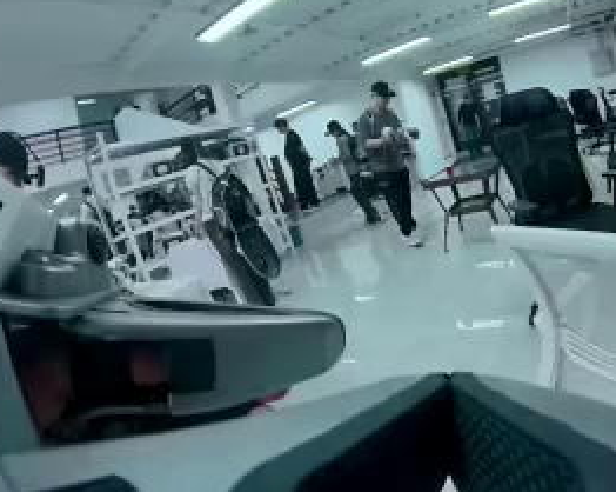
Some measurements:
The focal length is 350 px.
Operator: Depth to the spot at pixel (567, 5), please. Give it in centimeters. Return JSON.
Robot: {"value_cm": 330}
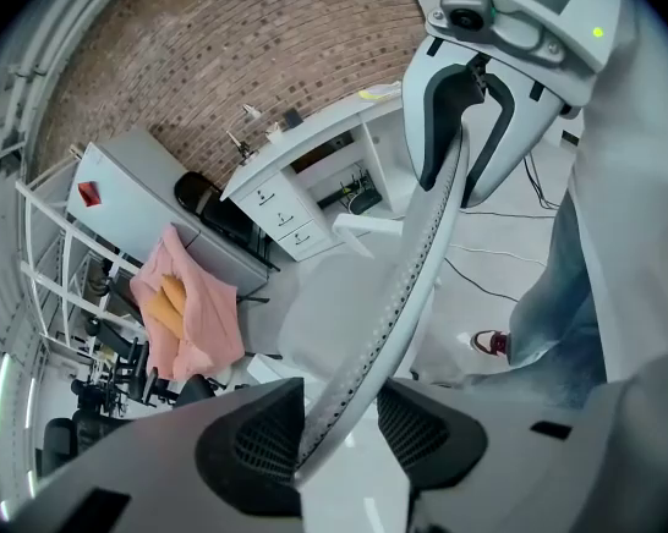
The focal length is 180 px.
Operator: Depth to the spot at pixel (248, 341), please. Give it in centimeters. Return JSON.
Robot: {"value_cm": 126}
